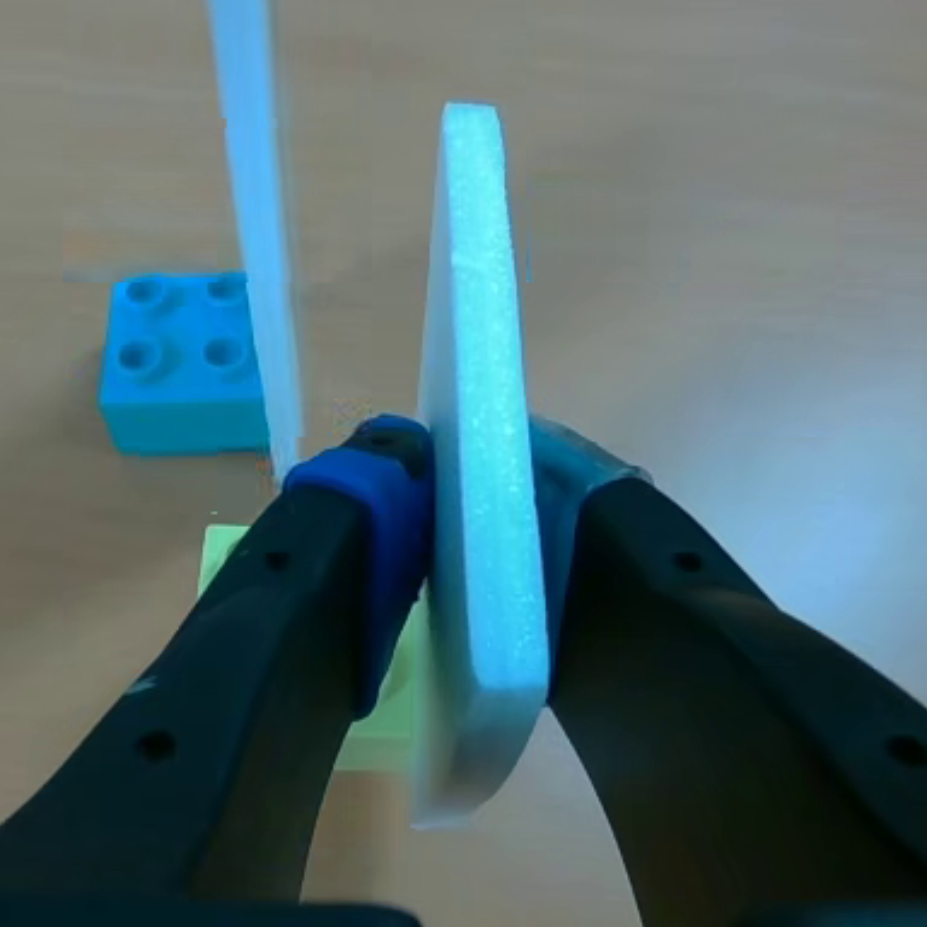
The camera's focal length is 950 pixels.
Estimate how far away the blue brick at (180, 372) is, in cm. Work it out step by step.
True span ≈ 3.5 cm
Edge pixels: (177, 273), (183, 454)
Span in pixels = sqrt((183 - 177)^2 + (454 - 273)^2) = 181 px
Depth = focal length * true span / span in pixels = 950 * 3.5 / 181 = 18.4 cm
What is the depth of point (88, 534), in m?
0.184
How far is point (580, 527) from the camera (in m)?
0.104
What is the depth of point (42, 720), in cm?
16.5
